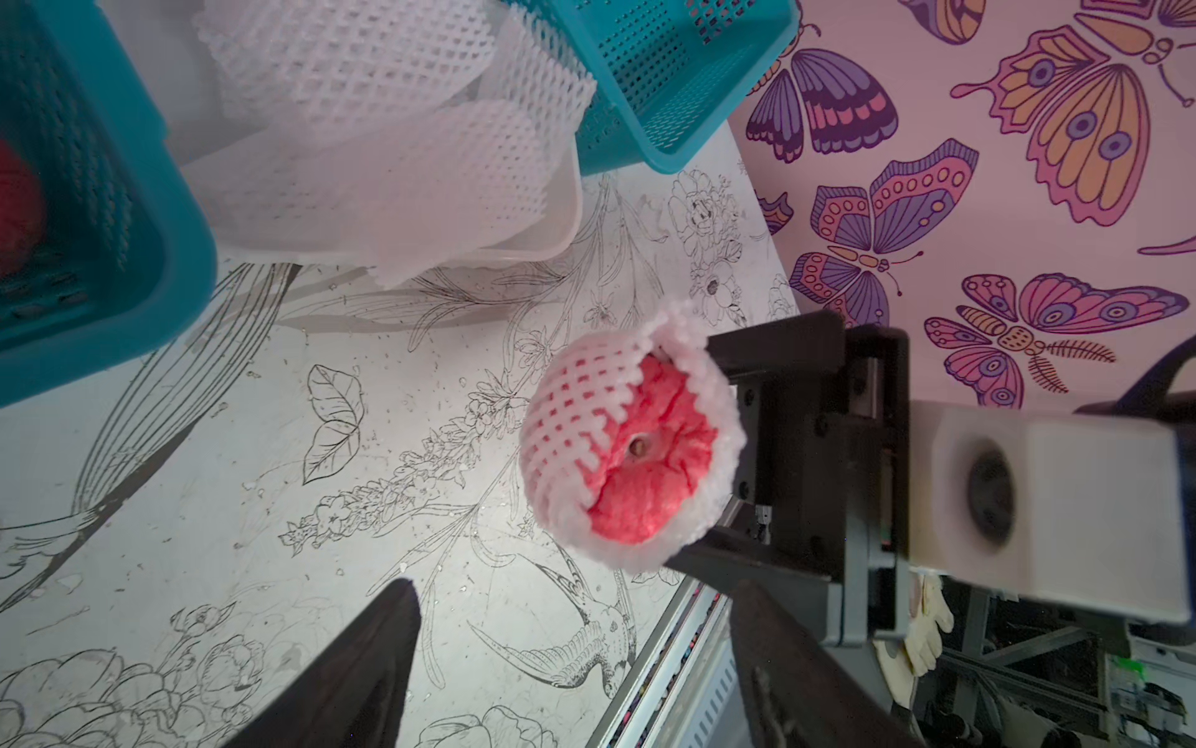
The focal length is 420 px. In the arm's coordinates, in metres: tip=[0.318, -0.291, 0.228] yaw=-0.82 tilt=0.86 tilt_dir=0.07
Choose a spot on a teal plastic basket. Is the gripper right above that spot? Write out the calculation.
Teal plastic basket: pixel (114, 284)
Where the gripper would land: (377, 499)
Error right in the picture ≈ -0.126 m
Error up in the picture ≈ 0.105 m
Picture right, in the arm's axes = (cos(yaw), sin(yaw)) = (cos(-0.82), sin(-0.82)) = (0.682, -0.731)
Picture up, in the arm's axes = (-sin(yaw), cos(yaw)) = (0.731, 0.682)
Move = error right × picture right + error up × picture up = -0.126 × (0.682, -0.731) + 0.105 × (0.731, 0.682) = (-0.009, 0.164) m
Target = tip + move = (0.318, -0.291) + (-0.009, 0.164) = (0.309, -0.127) m
Length of the move = √((-0.009)² + 0.164²) = 0.164 m
Lined up (within 0.02 m)? 0.164 ≥ 0.02, so no
